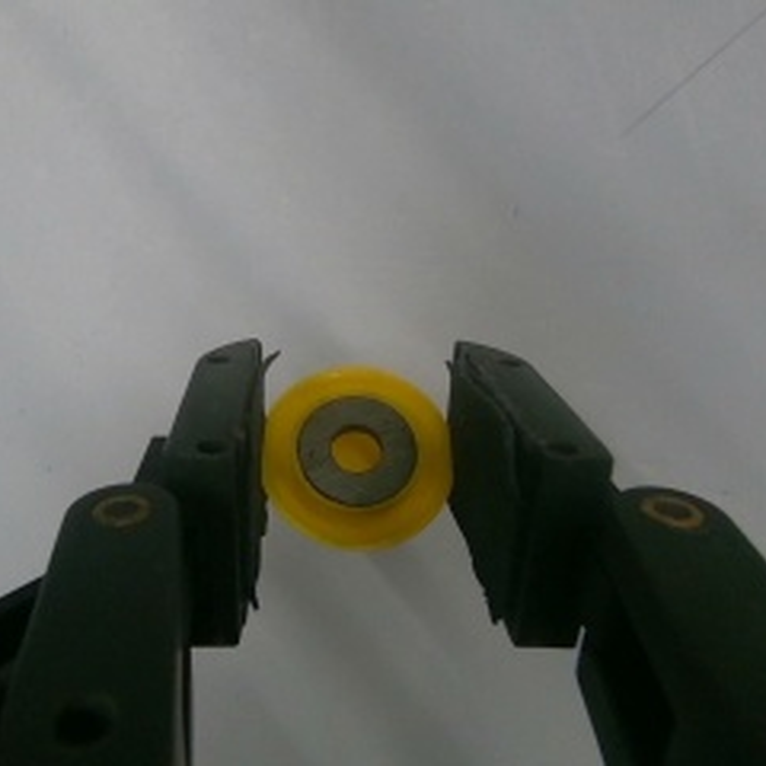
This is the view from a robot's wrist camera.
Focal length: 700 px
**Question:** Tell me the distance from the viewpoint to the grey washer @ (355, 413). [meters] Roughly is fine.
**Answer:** 0.09 m

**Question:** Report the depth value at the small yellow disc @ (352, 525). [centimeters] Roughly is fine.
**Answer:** 9 cm

